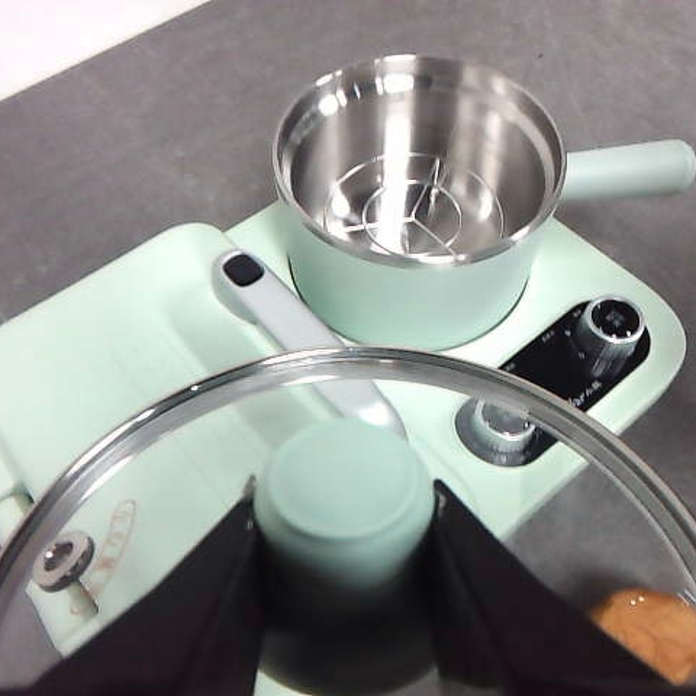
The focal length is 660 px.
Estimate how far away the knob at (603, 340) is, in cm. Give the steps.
Physical span ≈ 4.5 cm
Opposite edges: (589, 369), (624, 299)
Span in pixels = √((624 - 589)² + (369 - 299)²) = 78 px
Depth = focal length · physical span / span in pixels = 660 · 4.5 / 78 = 38.1 cm
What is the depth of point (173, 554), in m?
0.25
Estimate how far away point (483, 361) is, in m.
0.38
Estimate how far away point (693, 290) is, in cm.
47.3
